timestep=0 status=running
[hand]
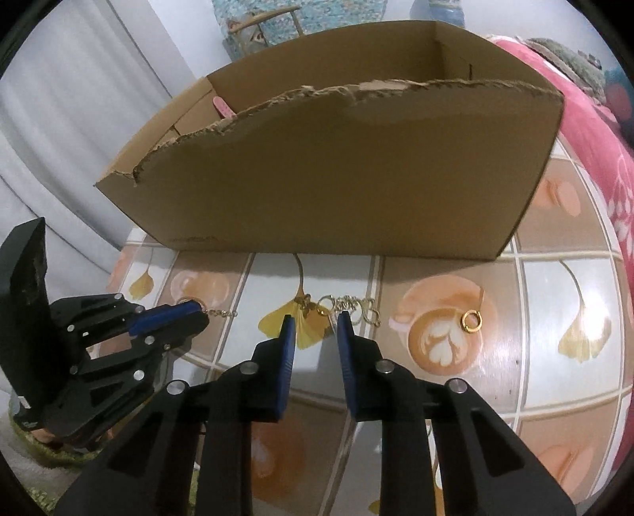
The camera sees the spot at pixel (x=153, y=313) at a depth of 139 mm.
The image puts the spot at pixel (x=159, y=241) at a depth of 213 mm.
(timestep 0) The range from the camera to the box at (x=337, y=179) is 109 mm.
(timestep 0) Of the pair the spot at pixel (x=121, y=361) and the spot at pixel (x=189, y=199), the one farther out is the spot at pixel (x=189, y=199).
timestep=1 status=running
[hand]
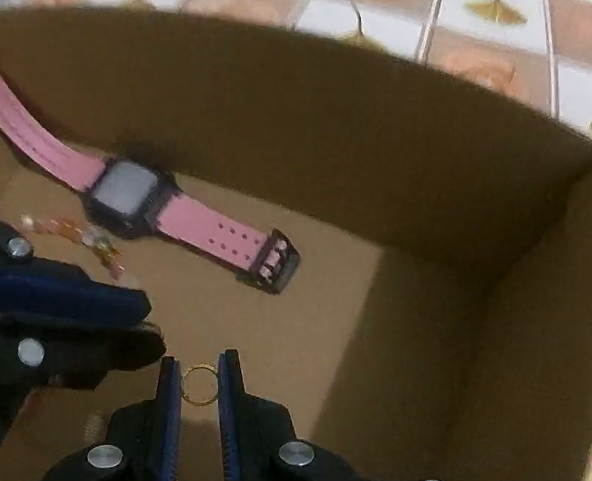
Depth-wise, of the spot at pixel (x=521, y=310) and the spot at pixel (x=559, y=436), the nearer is the spot at pixel (x=559, y=436).
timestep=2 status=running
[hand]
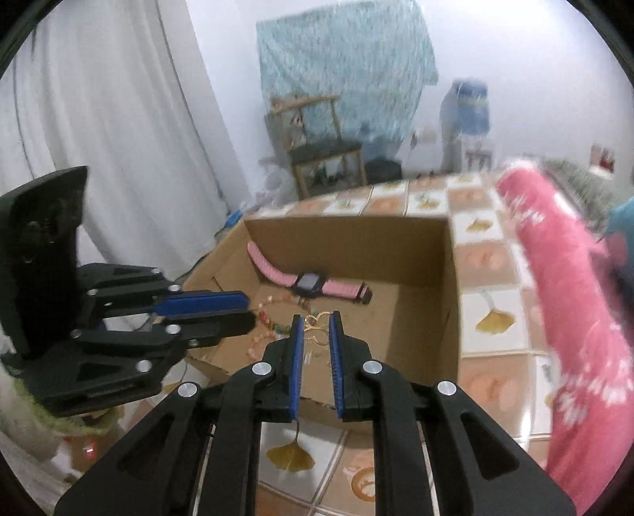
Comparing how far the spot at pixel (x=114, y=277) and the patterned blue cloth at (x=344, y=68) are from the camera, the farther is the patterned blue cloth at (x=344, y=68).
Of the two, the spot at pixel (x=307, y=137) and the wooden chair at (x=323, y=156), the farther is the spot at pixel (x=307, y=137).
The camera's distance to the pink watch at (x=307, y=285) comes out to 359 mm.
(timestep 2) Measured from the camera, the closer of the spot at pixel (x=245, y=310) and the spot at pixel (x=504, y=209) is the spot at pixel (x=245, y=310).
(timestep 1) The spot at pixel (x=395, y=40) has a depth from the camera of 295 mm.
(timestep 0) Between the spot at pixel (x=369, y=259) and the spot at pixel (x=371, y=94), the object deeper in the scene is the spot at pixel (x=369, y=259).
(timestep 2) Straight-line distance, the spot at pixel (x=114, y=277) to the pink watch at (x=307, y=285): 268 mm.
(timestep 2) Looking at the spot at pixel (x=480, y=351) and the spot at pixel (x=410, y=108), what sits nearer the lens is the spot at pixel (x=480, y=351).
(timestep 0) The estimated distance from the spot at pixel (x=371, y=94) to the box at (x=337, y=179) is 46 mm.
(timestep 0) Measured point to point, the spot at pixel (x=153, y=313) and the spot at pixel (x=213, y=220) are 78 mm apart.
